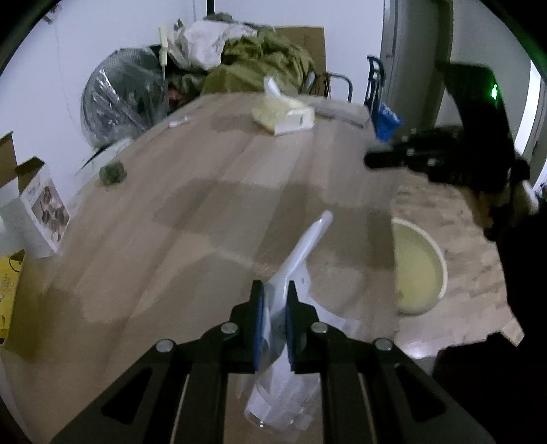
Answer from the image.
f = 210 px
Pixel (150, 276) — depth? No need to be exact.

8 in.

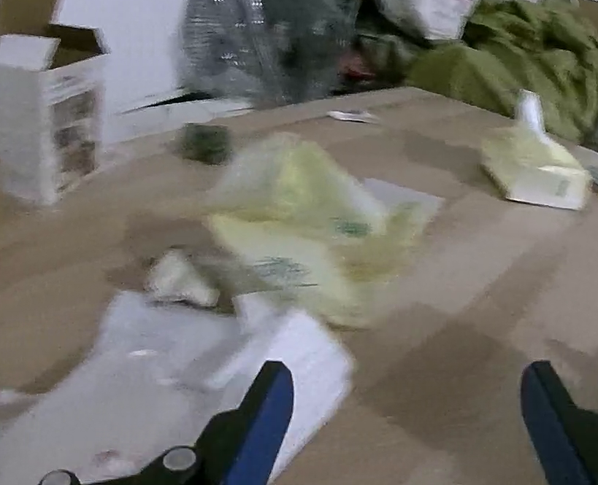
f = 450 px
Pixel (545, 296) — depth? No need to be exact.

12 in.

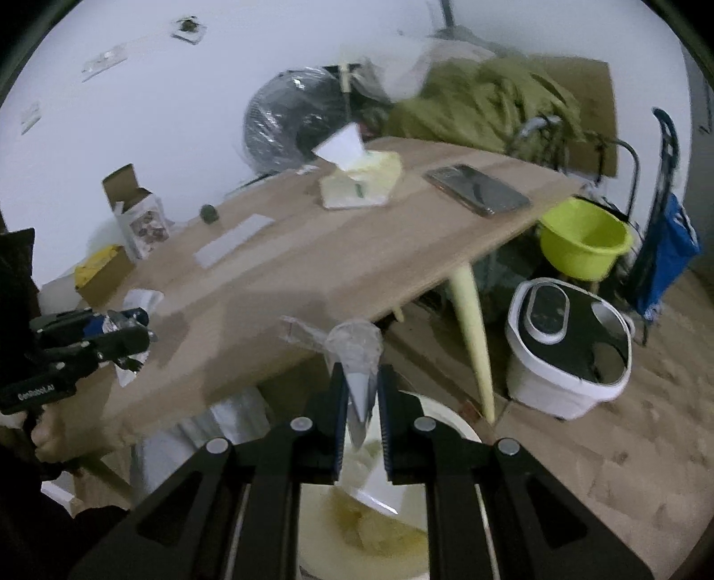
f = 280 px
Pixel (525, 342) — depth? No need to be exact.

22 in.

